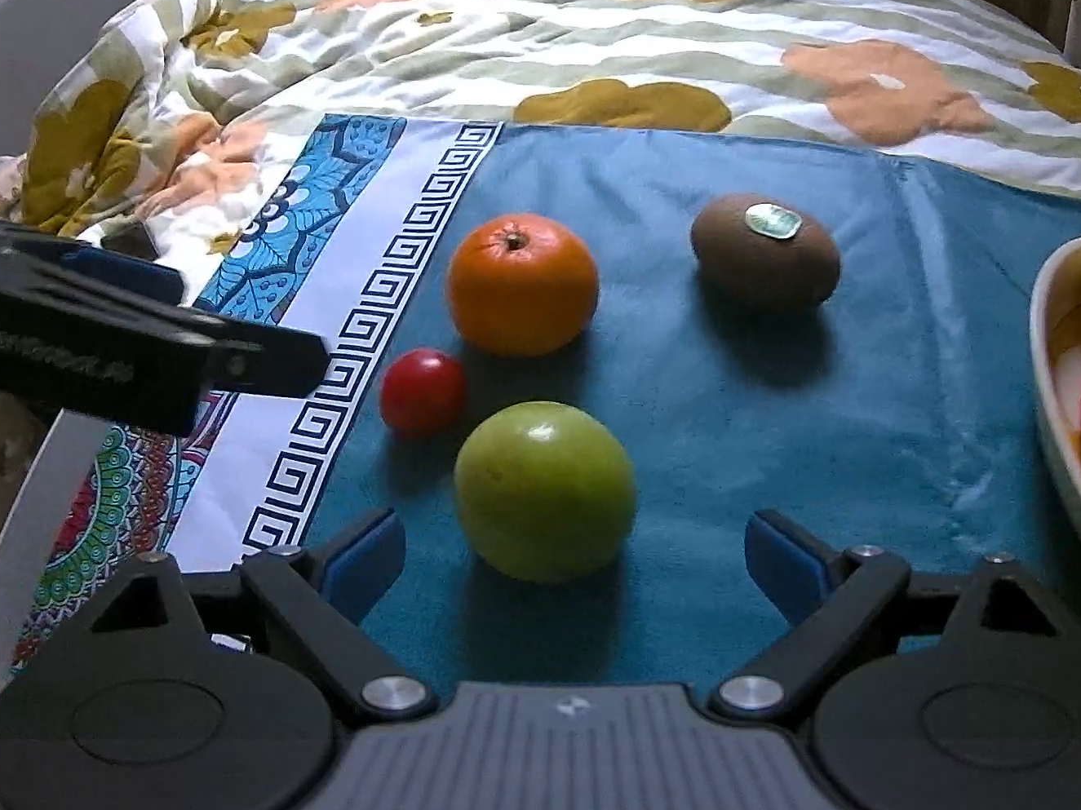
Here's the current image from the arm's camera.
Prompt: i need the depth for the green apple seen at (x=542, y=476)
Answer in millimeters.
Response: ~159 mm

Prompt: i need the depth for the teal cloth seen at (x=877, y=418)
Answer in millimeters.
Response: ~206 mm

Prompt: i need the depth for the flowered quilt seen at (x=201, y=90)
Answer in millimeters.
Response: ~810 mm

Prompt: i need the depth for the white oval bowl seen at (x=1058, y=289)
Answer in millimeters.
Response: ~198 mm

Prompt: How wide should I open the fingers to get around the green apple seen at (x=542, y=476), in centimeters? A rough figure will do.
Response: ~5 cm

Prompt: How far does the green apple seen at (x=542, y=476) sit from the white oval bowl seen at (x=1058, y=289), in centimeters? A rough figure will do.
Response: ~23 cm

